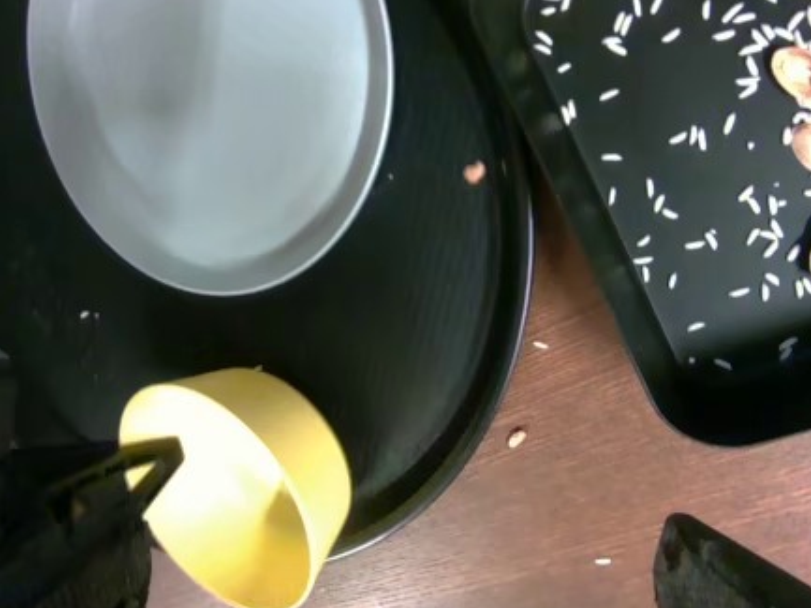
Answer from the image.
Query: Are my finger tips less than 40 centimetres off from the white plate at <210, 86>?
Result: Yep
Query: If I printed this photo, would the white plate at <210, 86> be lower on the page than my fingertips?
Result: Nope
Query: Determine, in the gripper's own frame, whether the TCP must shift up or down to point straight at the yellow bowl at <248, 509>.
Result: down
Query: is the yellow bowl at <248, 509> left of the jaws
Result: Yep
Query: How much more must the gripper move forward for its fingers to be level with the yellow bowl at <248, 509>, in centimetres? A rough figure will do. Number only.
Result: 19
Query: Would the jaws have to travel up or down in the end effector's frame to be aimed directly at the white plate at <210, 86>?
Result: up
